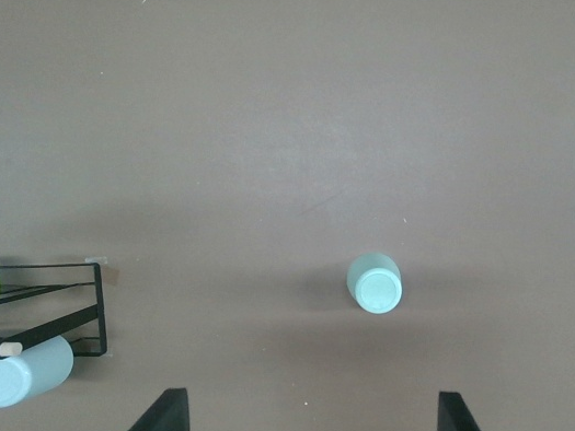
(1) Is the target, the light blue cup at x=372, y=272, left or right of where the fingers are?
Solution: right
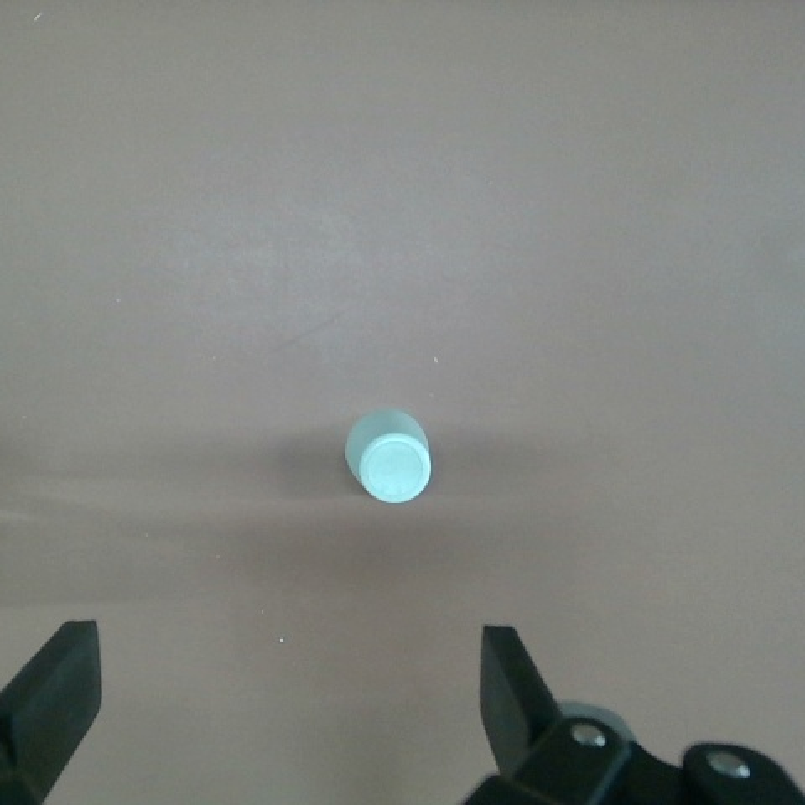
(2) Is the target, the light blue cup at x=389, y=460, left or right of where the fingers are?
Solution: right
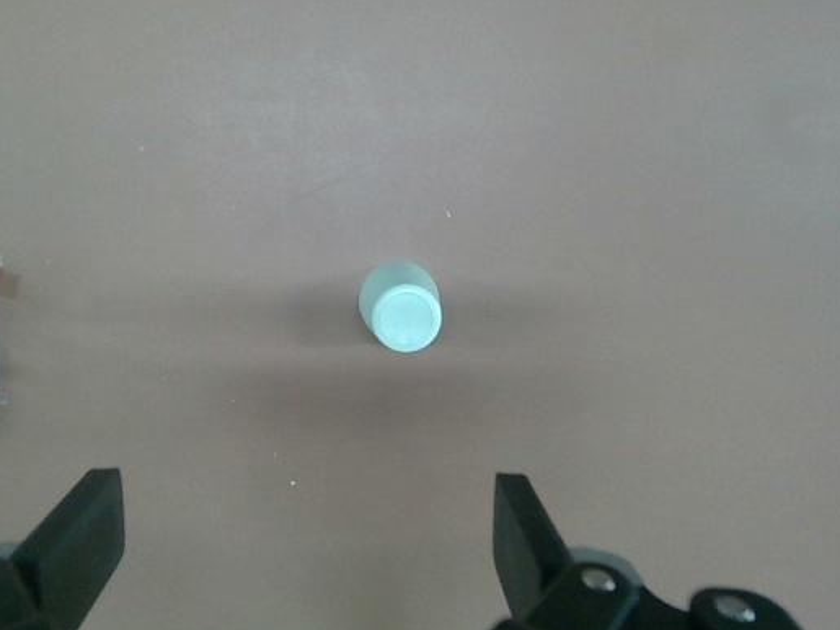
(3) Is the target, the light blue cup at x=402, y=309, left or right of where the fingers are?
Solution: right
